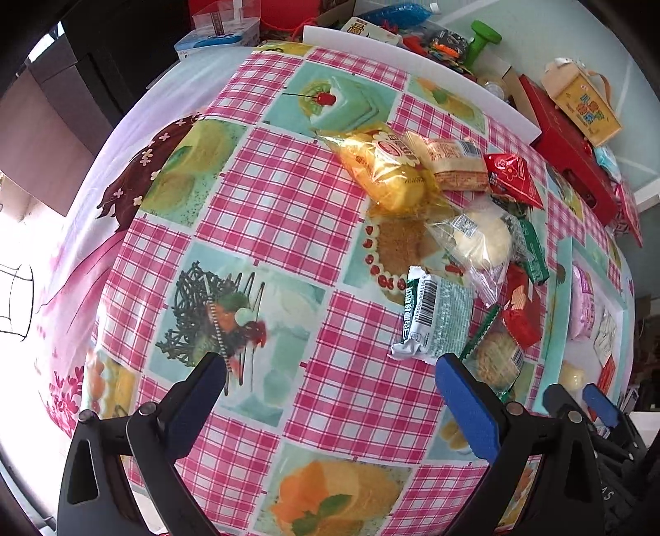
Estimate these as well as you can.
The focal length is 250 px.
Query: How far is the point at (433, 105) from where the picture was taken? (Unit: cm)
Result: 22.5 cm
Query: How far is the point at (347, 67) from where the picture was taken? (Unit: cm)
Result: 21.5 cm
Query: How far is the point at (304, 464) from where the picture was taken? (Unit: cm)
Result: 15.9 cm
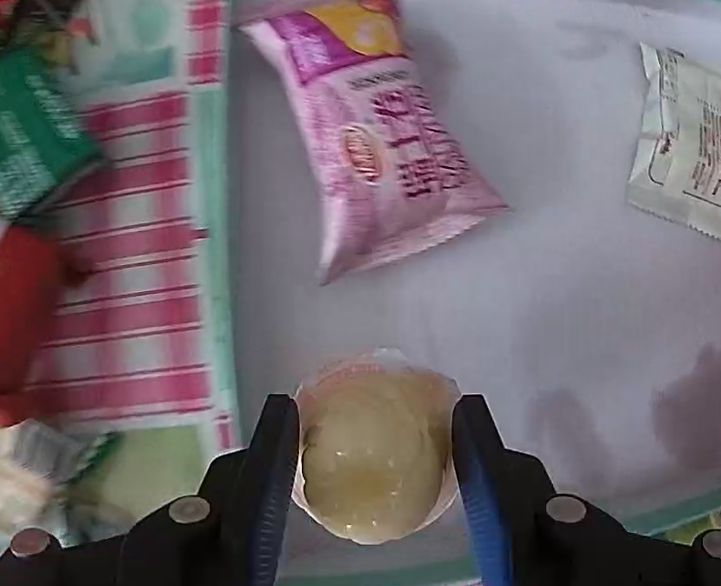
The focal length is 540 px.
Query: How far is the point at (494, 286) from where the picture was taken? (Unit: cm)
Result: 18.0 cm
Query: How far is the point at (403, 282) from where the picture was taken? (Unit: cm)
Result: 17.8 cm
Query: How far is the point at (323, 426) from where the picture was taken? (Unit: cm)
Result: 11.0 cm
